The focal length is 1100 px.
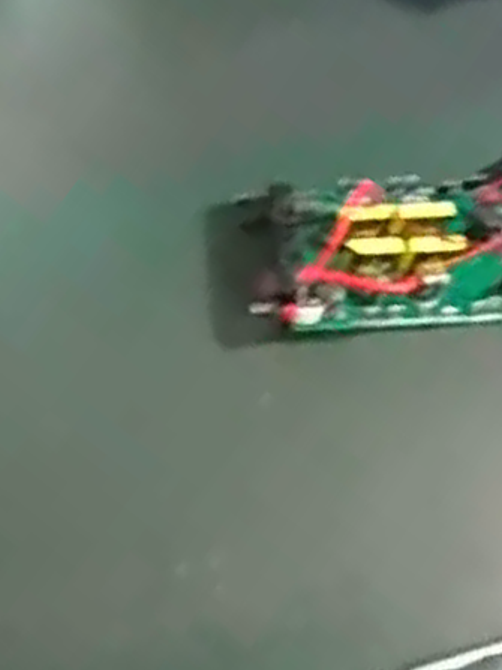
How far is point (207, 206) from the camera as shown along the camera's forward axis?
33.96 inches

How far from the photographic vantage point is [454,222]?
2.827 feet

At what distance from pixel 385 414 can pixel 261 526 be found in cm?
13.2

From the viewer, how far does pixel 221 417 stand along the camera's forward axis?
0.849 metres

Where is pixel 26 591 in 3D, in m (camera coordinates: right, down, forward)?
(-0.162, 0.183, 0.807)

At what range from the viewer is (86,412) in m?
0.848

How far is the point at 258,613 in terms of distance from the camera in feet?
2.757

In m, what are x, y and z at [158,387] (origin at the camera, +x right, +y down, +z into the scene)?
(-0.072, 0.040, 0.855)

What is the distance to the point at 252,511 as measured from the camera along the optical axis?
2.870ft

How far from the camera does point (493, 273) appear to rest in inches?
34.06

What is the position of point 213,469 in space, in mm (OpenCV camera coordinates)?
(-29, 100, 842)

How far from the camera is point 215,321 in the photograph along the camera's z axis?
0.860m

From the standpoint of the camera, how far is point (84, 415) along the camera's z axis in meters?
0.847

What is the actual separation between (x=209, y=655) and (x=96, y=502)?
0.442 feet
